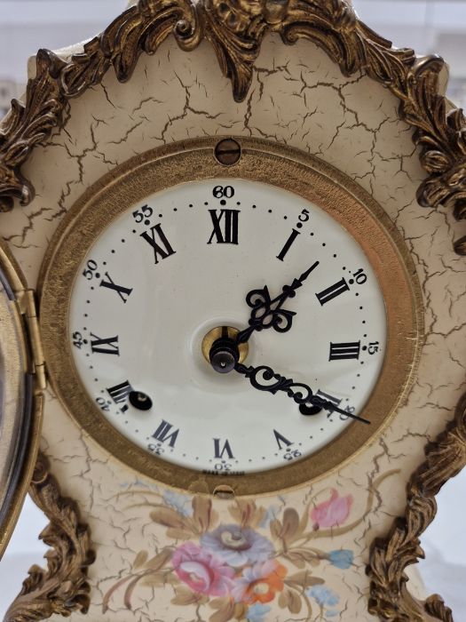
- real length of the hinge?
- 3.1 centimeters
- teleop here, will the gilt brass bezel near x=249, y=169 fit between the pads at 24 centimeters open?
- yes
- Whats the length of the ornate black clock hand near x=288, y=387
- 4.4 centimeters
